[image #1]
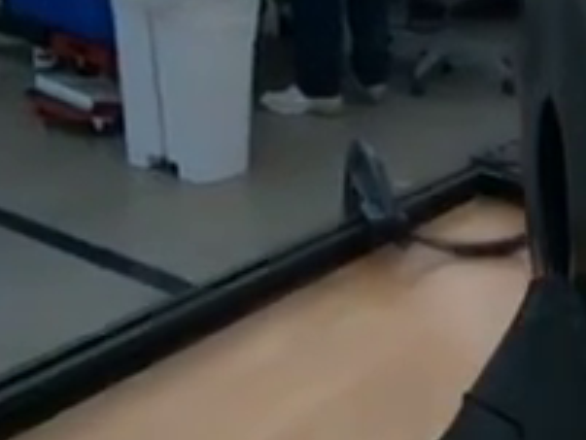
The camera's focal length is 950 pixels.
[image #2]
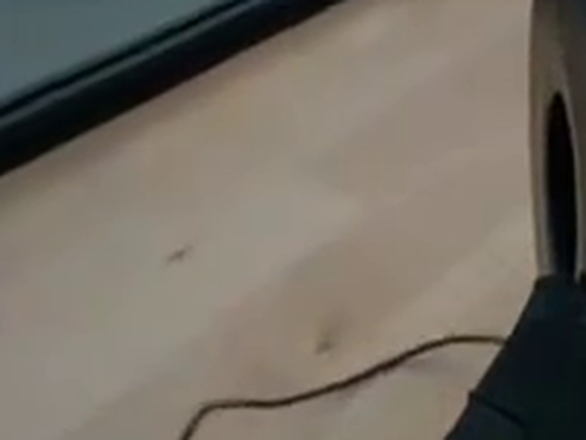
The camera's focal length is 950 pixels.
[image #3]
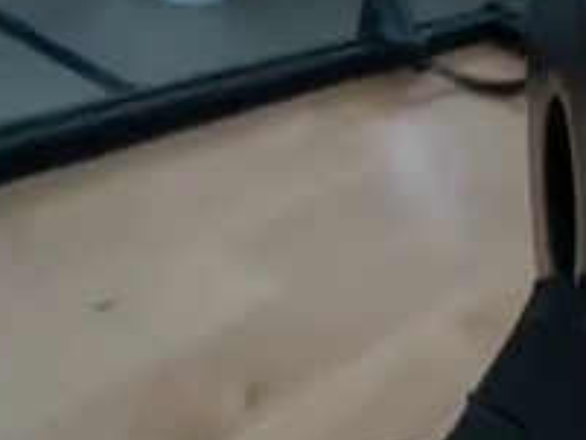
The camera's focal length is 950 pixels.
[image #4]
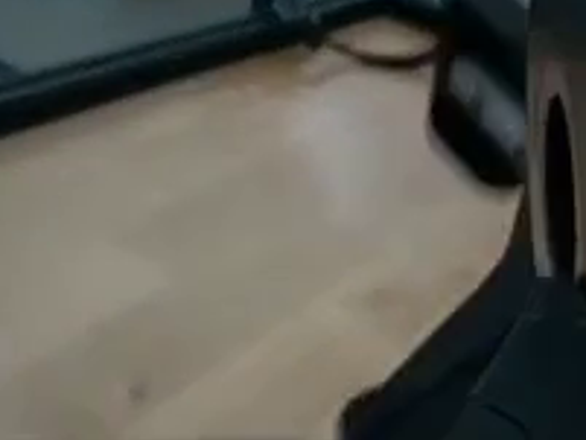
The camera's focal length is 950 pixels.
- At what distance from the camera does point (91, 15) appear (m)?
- 2.69 metres
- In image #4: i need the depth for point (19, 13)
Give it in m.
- 2.62 metres
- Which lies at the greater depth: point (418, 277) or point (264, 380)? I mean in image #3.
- point (418, 277)
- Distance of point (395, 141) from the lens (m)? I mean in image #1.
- 3.22 metres
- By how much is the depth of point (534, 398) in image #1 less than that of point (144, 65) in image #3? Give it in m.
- 2.41 metres
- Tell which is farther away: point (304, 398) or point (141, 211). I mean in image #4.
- point (141, 211)
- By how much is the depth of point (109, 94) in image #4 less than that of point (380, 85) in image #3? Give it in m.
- 0.08 metres
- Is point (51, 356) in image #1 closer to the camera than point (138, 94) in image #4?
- yes
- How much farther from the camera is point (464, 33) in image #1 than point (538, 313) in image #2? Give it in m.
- 4.07 metres
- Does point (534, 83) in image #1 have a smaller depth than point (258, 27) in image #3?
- yes
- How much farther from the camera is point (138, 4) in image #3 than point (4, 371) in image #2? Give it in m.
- 2.51 metres
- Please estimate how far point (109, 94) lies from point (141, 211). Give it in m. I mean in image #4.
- 0.10 metres
